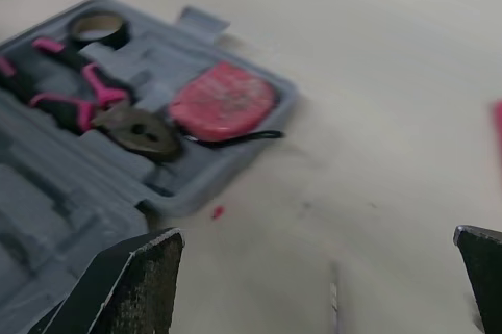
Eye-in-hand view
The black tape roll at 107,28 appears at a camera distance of 12.3 inches.
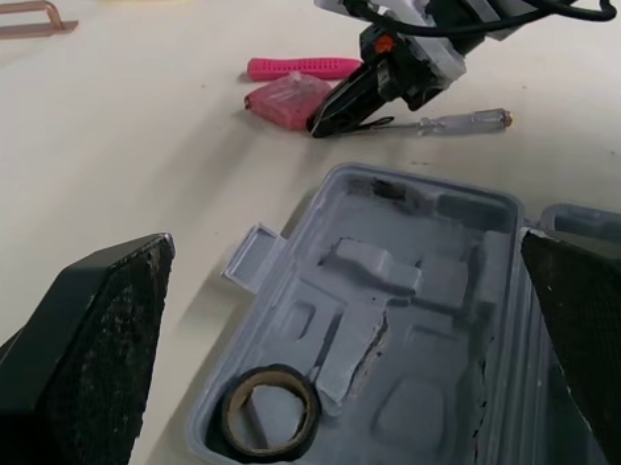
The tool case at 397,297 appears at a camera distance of 10.3 inches.
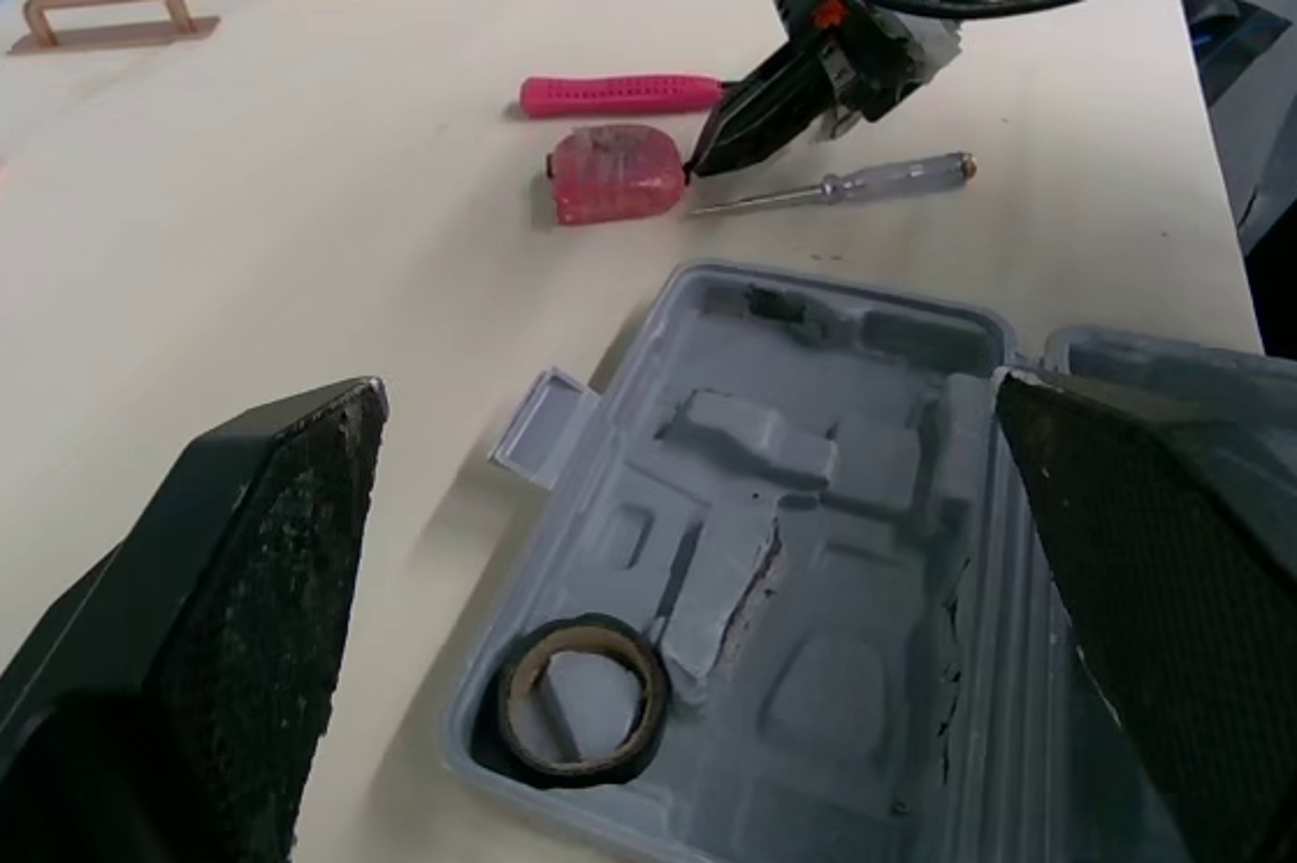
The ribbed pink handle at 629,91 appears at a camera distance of 18.0 inches.
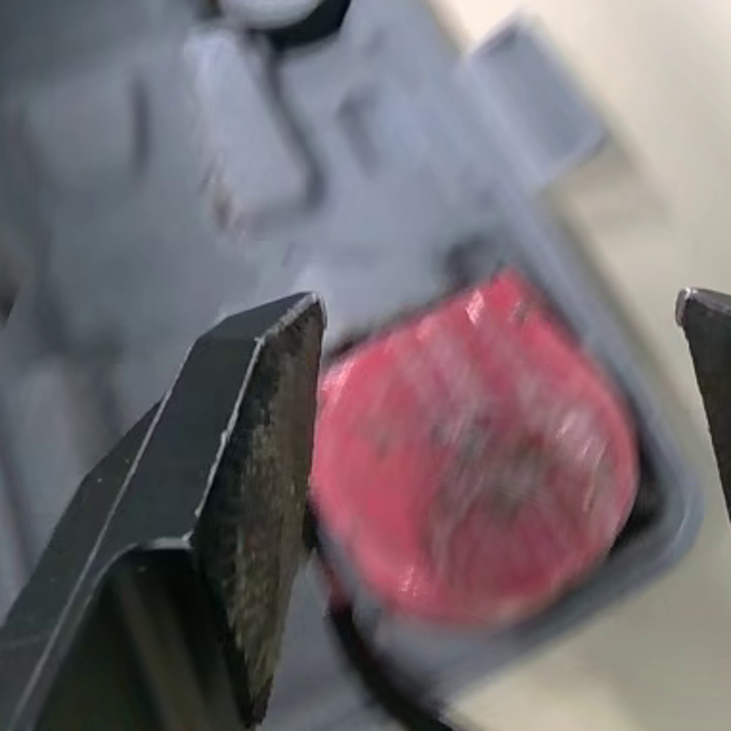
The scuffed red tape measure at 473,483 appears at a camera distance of 5.5 inches.
